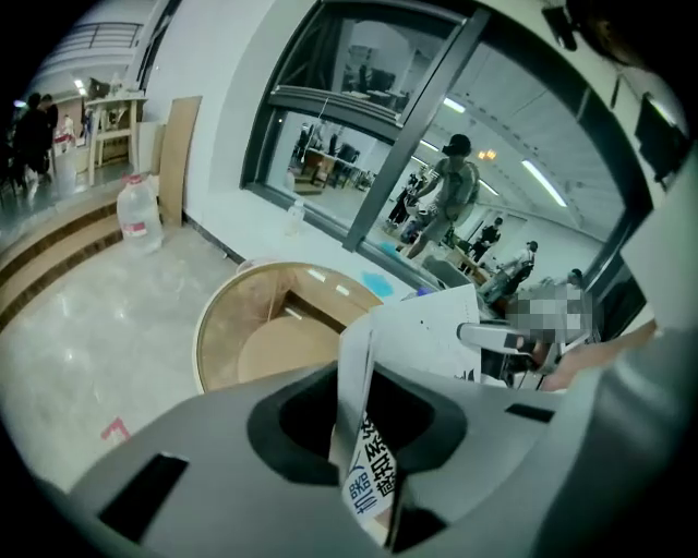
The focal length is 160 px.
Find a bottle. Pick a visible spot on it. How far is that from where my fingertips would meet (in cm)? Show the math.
Where the fingertips would meet: at (360, 357), depth ≈ 11.0 cm
Bottle: at (297, 211), depth ≈ 71.7 cm
Ahead = object depth − fingertip depth = 71.7 − 11.0 = 60.7 cm
Right of the fingertips ≈ -25.3 cm
Down from the fingertips ≈ -38.3 cm
Distance = √(ahead² + right² + down²) = √(60.7² + (-25.3)² + (-38.3)²) = 76.1 cm
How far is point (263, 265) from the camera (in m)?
0.484
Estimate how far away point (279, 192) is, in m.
1.090
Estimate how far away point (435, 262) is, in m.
1.549
